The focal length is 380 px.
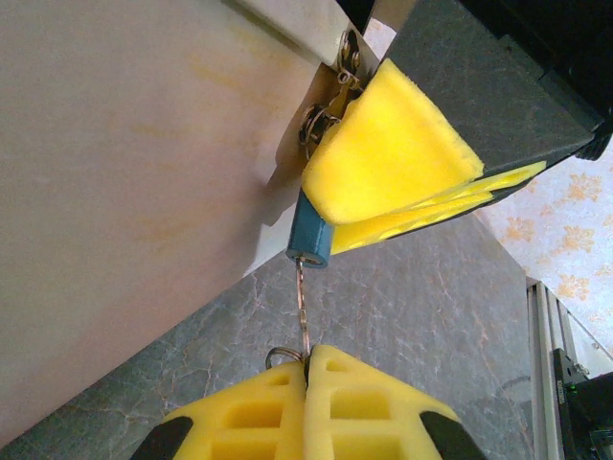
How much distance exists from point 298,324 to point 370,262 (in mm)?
133

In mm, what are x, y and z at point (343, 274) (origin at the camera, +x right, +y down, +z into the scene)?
(36, 38, 325)

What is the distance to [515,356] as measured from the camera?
17.50 inches

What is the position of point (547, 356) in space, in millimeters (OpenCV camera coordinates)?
(335, 170, 509)

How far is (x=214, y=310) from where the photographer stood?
0.22m

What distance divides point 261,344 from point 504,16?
19.6cm

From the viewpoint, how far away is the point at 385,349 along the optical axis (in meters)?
0.30

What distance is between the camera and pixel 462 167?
0.08m

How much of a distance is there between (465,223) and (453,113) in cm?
60.0

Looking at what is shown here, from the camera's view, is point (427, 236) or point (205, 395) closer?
point (205, 395)

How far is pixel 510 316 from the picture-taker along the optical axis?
1.676 ft

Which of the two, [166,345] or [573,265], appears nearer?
[166,345]

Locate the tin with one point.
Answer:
(145, 192)

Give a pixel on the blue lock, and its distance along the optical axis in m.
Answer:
(308, 241), 0.094 m

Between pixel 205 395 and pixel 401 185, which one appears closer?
pixel 401 185

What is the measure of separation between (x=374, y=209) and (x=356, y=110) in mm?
23

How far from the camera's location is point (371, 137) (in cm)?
8.6

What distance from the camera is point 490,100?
9.0 centimetres

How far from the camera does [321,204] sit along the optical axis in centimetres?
9.0

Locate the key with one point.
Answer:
[302, 308]
